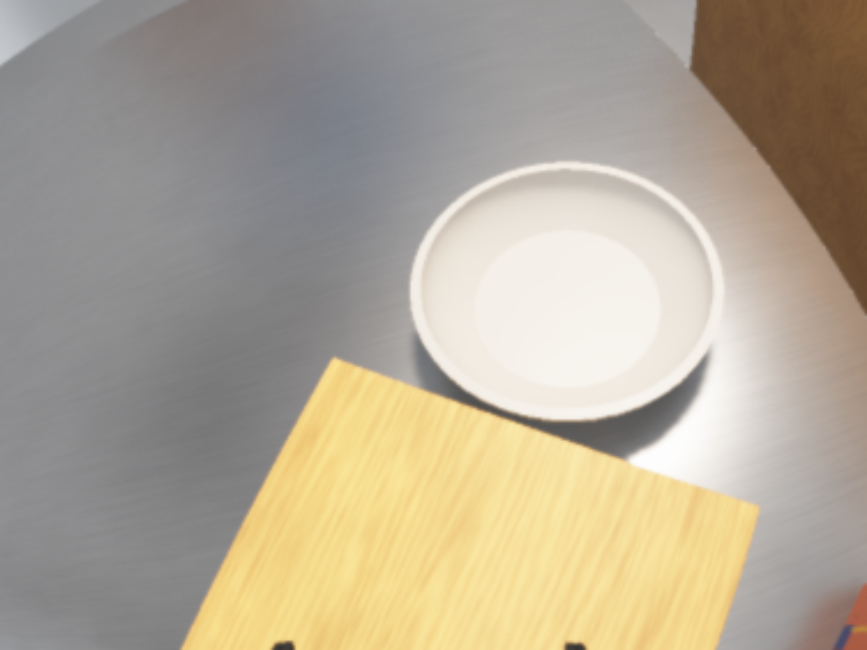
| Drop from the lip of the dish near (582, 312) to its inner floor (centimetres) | 2 |
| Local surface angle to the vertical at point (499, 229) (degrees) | 50 |
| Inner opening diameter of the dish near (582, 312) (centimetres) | 12 |
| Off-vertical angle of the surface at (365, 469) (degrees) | 90 |
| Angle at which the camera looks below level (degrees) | 56 |
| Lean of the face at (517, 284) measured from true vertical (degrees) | 90 |
